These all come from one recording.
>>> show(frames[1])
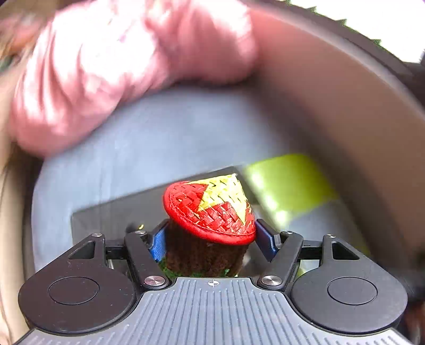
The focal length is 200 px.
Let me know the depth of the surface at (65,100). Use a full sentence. From the lens, the surface at (65,100) is about 14.6 inches away.
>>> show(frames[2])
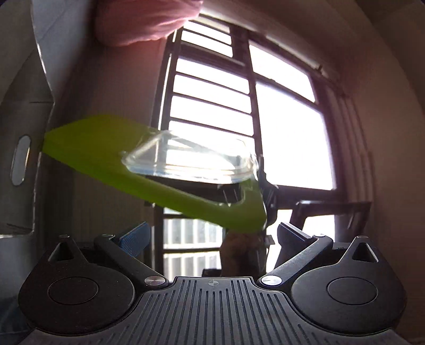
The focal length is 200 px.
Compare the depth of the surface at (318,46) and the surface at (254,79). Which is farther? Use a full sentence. For the surface at (318,46) versus the surface at (254,79), the deeper object is the surface at (318,46).
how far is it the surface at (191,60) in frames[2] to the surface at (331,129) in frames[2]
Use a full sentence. The surface at (191,60) in frames[2] and the surface at (331,129) in frames[2] sit about 50.3 inches from each other.
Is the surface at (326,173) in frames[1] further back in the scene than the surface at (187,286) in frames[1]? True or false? true
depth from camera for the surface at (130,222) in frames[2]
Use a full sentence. The distance between the lens and the surface at (130,222) in frames[2] is 24.3 inches.
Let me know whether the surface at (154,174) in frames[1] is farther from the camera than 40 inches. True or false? false
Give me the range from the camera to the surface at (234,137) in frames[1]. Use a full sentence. The estimated depth of the surface at (234,137) in frames[1] from the camera is 22.3 inches.
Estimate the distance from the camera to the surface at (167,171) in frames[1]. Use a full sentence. From where the picture was taken, the surface at (167,171) in frames[1] is about 18.8 inches away.
